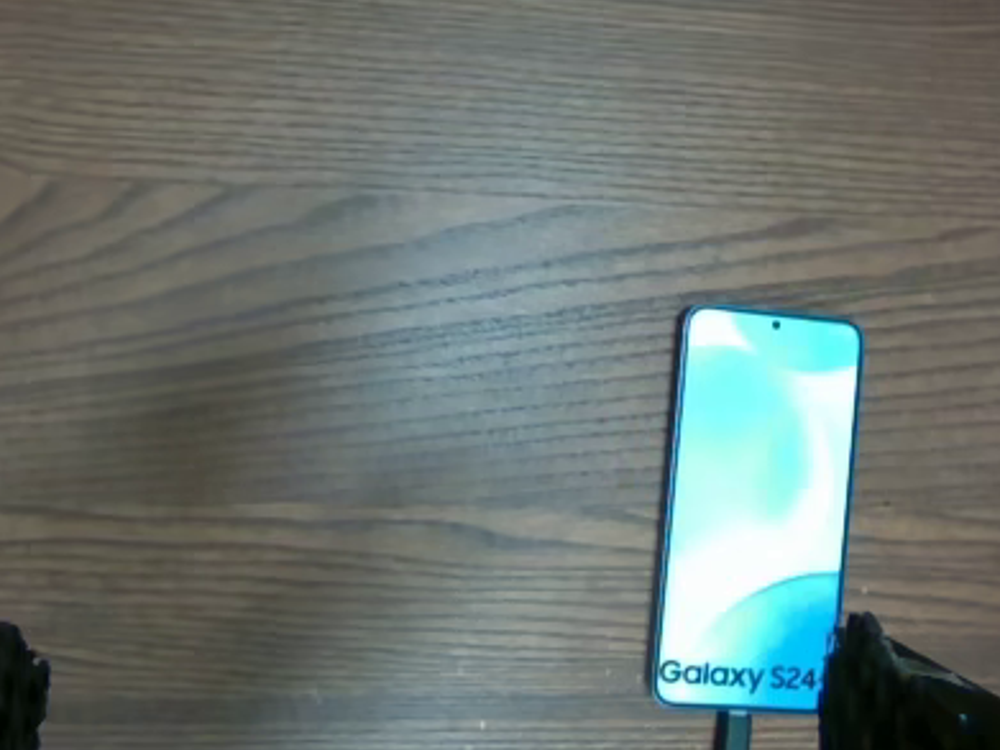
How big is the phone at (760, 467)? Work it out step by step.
Physical size ~ 15.7 cm
Edge pixels: (739, 706), (774, 313)
Size in pixels = sqrt((774 - 739)**2 + (706 - 313)**2) = 395 px
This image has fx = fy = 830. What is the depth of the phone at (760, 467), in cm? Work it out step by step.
Distance from the camera = focal length * physical size / size in pixels = 830 * 15.7 / 395 = 33.0 cm
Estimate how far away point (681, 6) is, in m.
0.34
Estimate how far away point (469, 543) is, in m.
0.33
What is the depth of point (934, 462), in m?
0.35
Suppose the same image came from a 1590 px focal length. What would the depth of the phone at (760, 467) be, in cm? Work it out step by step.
Distance from the camera = focal length * physical size / size in pixels = 1590 * 15.7 / 395 = 63.2 cm
